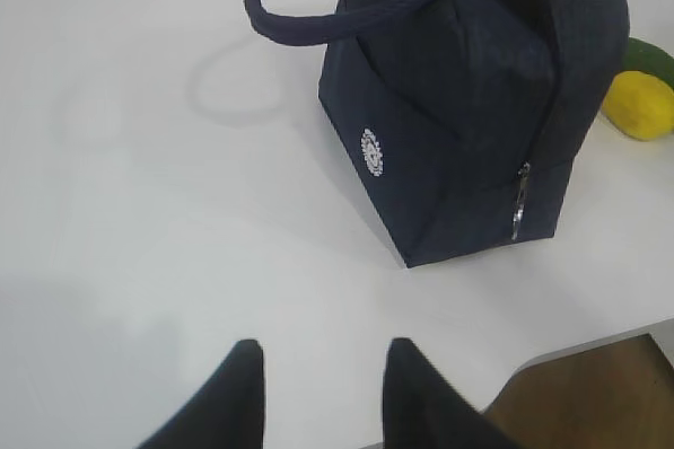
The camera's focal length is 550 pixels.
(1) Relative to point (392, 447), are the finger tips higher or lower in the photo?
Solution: In the photo, the finger tips appear higher than point (392, 447).
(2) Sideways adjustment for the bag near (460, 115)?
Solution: That's 7.7 centimeters right.
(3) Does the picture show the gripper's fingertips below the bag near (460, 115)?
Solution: Yes.
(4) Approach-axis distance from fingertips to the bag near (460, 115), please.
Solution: 20.6 centimeters in the pointing direction.
